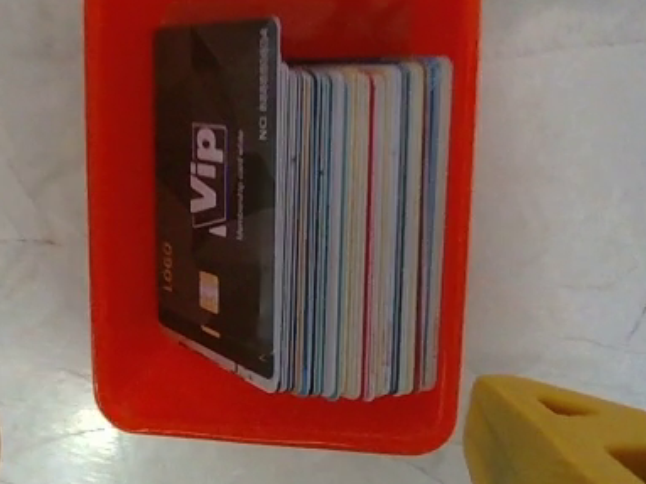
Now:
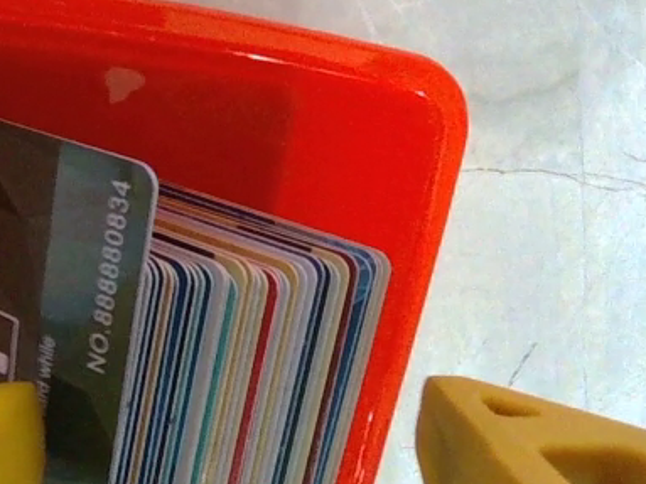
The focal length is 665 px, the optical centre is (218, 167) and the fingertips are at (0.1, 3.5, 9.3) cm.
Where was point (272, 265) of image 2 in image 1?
[372, 71]
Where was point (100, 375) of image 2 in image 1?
[265, 141]
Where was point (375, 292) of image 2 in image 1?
[443, 82]
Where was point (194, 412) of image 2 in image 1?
[335, 163]
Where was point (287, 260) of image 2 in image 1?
[382, 67]
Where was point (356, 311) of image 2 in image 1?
[432, 94]
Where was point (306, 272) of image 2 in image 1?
[393, 72]
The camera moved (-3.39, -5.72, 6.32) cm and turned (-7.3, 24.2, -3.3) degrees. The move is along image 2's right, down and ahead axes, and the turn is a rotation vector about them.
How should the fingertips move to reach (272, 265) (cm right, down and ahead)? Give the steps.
Same point in image 1: (372, 71)
Lens distortion: small
With the camera's turn undone = (372, 71) rotated by (7.3, -24.2, 3.3) degrees = (95, -16)
Shift in y = -16 - 265 = -281 px
Pixels from centre = -16 - 167 = -183 px
Depth = (focal length * move down - pixels from centre * move ahead) / shift = (665 * (-5.72) - (-183) * 6.32) / (-281) = (-3803.8 - (-1156.56)) / (-281) = -2647.24 / (-281) = 9.4 cm
Right of the camera = (x - centre x) * depth / focal length = (272 - 218) * 9.4 / 665 = 0.8 cm
Down from the camera = (y - centre y) * depth / focal length = (265 - 167) * 9.4 / 665 = 1.4 cm
Offset = (right, down, depth) - fingertips = (0.8, 1.4, 9.4) - (0.1, 3.5, 9.3) = (0.7, -2.1, 0.1) cm
Would closing now pinch that exact spot? no
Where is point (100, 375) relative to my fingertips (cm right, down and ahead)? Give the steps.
Same point in image 1: (265, 141)
Lens distortion: small
With the camera's turn undone = (265, 141) rotated by (7.3, -24.2, 3.3) degrees = (-23, 44)
Shift in y = 44 - 375 = -331 px
Pixels from centre = 44 - 167 = -123 px
Depth = (focal length * move down - pixels from centre * move ahead) / shift = (665 * (-5.72) - (-123) * 6.32) / (-331) = (-3803.8 - (-777.36)) / (-331) = -3026.44 / (-331) = 9.1 cm
Right of the camera = (x - centre x) * depth / focal length = (100 - 218) * 9.1 / 665 = -1.6 cm
Down from the camera = (y - centre y) * depth / focal length = (375 - 167) * 9.1 / 665 = 2.8 cm
Offset = (right, down, depth) - fingertips = (-1.6, 2.8, 9.1) - (0.1, 3.5, 9.3) = (-1.7, -0.7, -0.2) cm
Would closing now pinch that exact spot? yes
